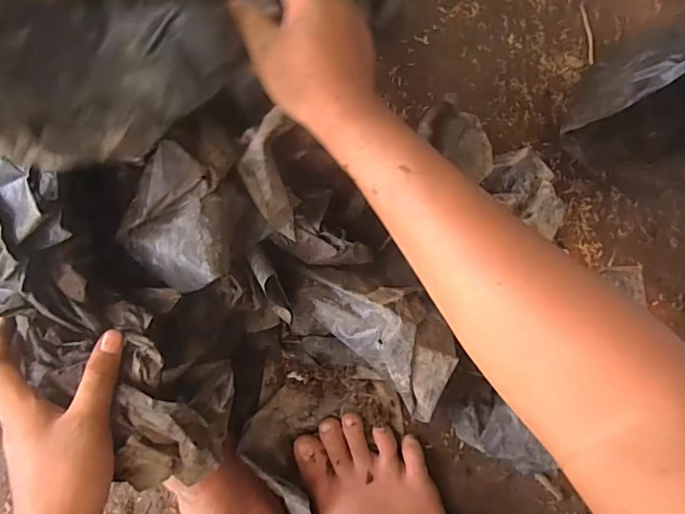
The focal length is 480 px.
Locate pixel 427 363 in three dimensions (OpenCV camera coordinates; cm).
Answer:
(6.5, 8.1, 39.2)

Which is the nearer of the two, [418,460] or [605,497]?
[605,497]

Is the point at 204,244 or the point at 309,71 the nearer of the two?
the point at 309,71

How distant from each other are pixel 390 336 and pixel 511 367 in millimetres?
118

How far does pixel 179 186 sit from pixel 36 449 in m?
0.188

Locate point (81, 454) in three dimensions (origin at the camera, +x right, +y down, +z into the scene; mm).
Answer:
(-161, 121, 300)

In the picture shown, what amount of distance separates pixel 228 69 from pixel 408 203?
0.532 ft

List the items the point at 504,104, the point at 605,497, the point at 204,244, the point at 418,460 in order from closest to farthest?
the point at 605,497 < the point at 204,244 < the point at 418,460 < the point at 504,104

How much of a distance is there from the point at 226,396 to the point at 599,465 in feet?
0.806

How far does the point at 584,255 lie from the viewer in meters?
0.533

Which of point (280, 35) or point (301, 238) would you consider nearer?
point (280, 35)

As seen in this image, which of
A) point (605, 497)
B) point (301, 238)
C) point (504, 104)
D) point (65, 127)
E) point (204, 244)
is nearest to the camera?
point (605, 497)

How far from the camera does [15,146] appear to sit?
10.30 inches

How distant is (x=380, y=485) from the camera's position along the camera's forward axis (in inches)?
17.59

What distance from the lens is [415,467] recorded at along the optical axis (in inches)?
17.78

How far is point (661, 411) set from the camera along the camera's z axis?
23.2cm

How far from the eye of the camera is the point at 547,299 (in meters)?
0.264

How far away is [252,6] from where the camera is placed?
325 mm

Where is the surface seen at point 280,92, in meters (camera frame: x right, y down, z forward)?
(-0.043, -0.113, 0.322)

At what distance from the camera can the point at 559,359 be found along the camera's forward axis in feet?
0.858

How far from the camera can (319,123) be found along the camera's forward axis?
0.317 meters

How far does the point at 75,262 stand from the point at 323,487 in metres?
0.292

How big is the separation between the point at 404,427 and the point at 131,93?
0.370 m
